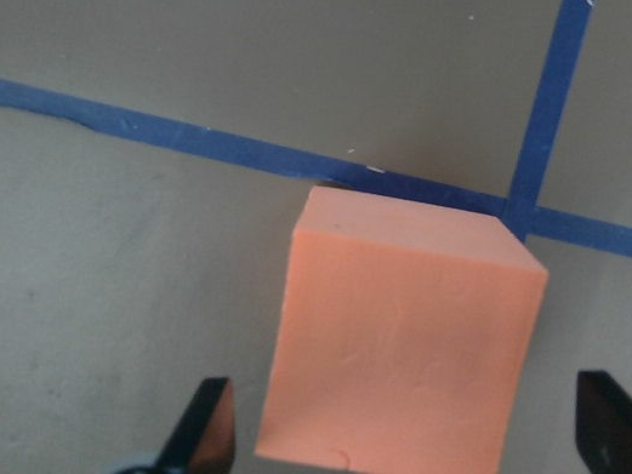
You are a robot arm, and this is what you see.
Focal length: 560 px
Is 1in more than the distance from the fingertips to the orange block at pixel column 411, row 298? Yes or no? no
